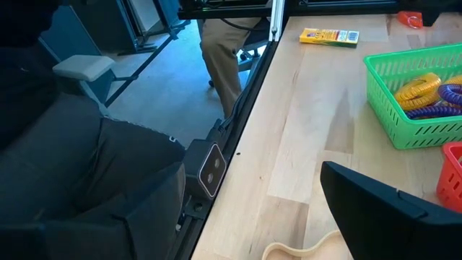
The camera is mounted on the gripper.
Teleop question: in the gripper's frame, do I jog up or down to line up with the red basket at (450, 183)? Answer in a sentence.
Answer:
In gripper coordinates, the vertical direction toward the red basket at (450, 183) is down.
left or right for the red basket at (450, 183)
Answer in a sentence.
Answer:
The red basket at (450, 183) is positioned to the gripper's right.
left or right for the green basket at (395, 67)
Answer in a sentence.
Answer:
The green basket at (395, 67) is positioned to the gripper's right.
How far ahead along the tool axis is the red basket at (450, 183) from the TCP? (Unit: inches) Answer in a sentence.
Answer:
The axial distance from the jaws to the red basket at (450, 183) is 2.5 in.
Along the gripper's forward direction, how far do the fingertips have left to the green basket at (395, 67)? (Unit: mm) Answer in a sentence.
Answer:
Along the gripper's pointing direction, the green basket at (395, 67) lies ahead of the fingertips by 194 mm.
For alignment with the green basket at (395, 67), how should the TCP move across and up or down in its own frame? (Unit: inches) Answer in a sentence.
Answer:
To line the gripper up with the green basket at (395, 67) in its own frame, it should move 7.2 in to the right and 1.1 in up.
